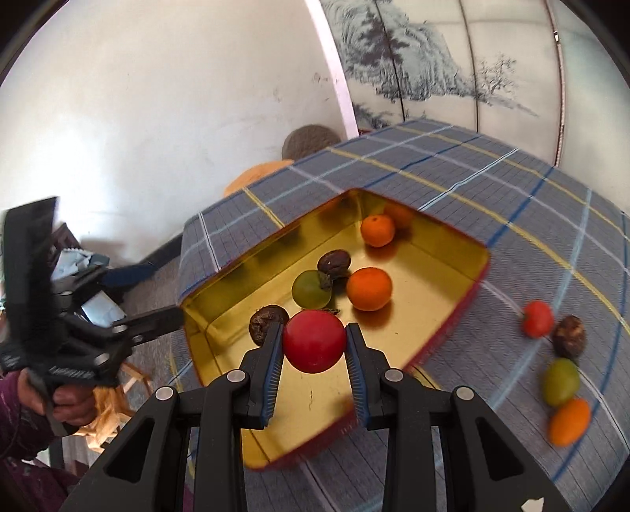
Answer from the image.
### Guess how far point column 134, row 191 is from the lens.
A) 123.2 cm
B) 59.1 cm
A

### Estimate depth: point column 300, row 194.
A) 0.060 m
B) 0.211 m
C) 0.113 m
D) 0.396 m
D

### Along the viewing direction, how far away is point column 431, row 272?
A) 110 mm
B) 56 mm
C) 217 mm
C

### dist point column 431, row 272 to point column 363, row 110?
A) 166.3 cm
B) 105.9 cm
A

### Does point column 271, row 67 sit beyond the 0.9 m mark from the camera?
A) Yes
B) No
A

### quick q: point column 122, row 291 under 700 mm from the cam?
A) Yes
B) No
B

